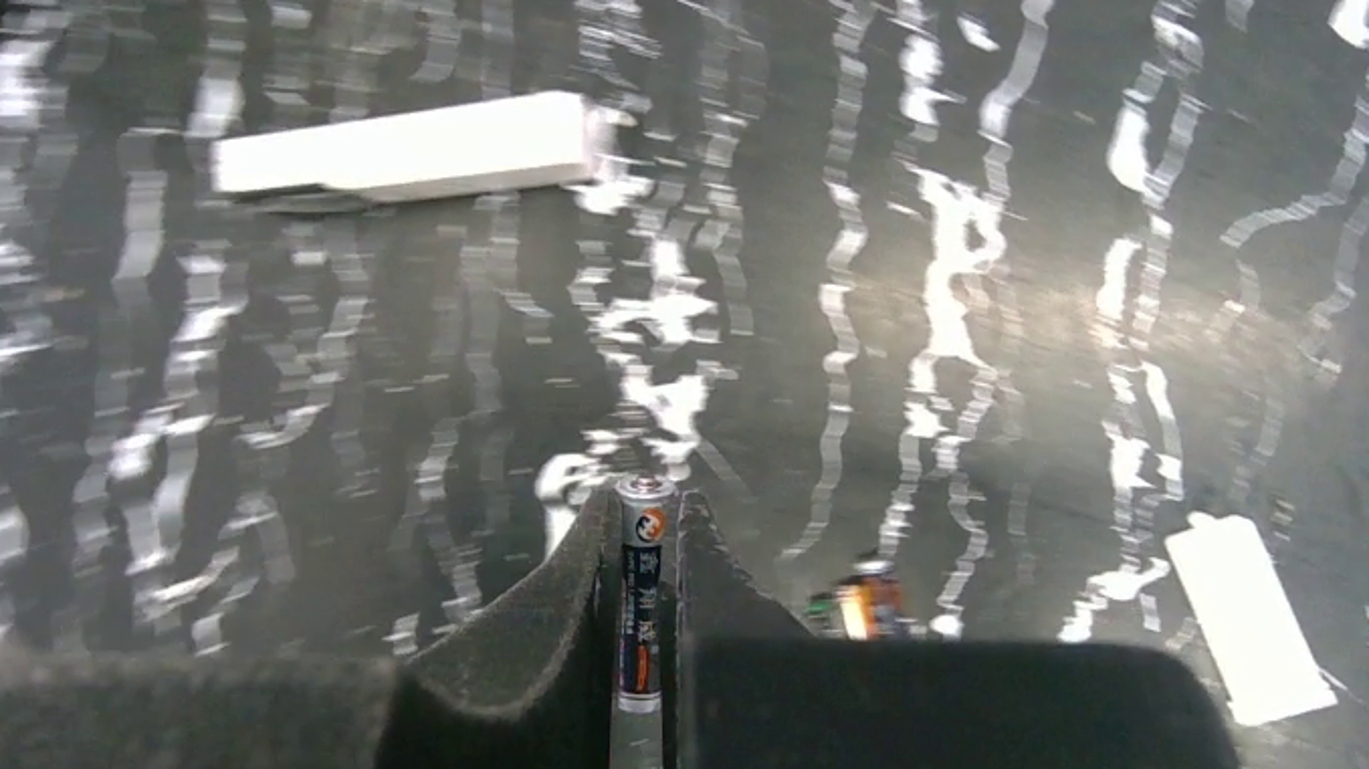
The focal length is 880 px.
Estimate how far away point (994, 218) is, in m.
0.294
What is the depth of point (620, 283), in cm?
33.2
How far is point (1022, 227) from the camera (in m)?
0.292
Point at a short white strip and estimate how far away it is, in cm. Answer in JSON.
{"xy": [1250, 616], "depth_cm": 27.1}
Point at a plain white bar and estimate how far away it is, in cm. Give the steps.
Position in the image: (412, 148)
Edges: (213, 179), (615, 132)
Size in the image = √((615 − 213)² + (179 − 132)²) = 405 px
Real size ≈ 16.3 cm
Depth = focal length × real size / size in the image = 880 × 16.3 / 405 = 35.4 cm
